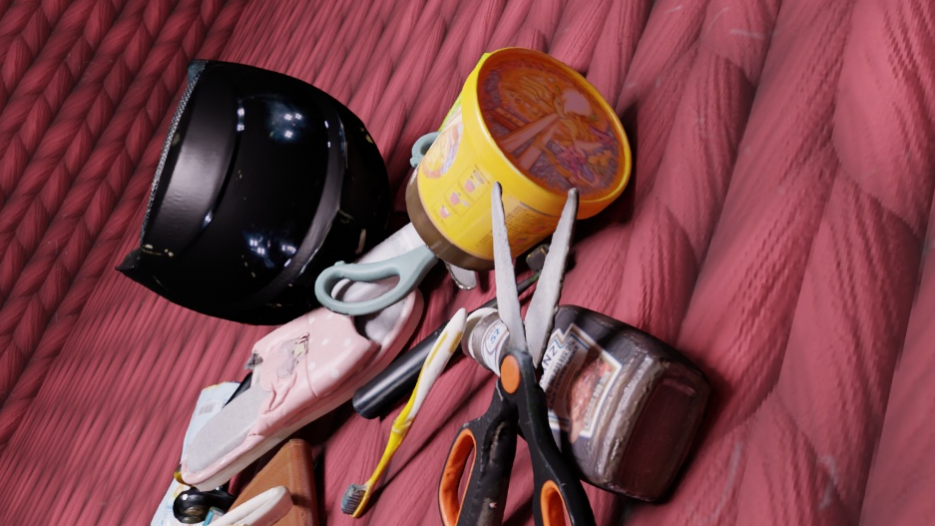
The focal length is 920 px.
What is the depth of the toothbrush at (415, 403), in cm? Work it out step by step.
Opposite edges: (464, 309), (346, 515)
True size across the view ~ 15.7 cm
Apparent size = sqrt((464 - 346)**2 + (515 - 309)**2) = 237 px
Distance = focal length * true size / apparent size = 920 * 15.7 / 237 = 60.9 cm
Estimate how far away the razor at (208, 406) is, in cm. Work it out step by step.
Opposite edges: (219, 383), (198, 524)
True size across the view ~ 13.7 cm
Apparent size = sqrt((219 - 198)**2 + (524 - 383)**2) = 143 px
Distance = focal length * true size / apparent size = 920 * 13.7 / 143 = 88.1 cm
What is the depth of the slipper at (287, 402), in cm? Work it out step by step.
Opposite edges: (180, 460), (422, 298)
True size across the view ~ 24.6 cm
Apparent size = sqrt((422 - 180)**2 + (460 - 298)**2) = 291 px
Distance = focal length * true size / apparent size = 920 * 24.6 / 291 = 77.8 cm
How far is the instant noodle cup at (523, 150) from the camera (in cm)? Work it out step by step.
Opposite edges: (573, 69), (460, 267)
True size across the view ~ 15.0 cm
Apparent size = sqrt((573 - 460)**2 + (267 - 69)**2) = 228 px
Distance = focal length * true size / apparent size = 920 * 15.0 / 228 = 60.5 cm
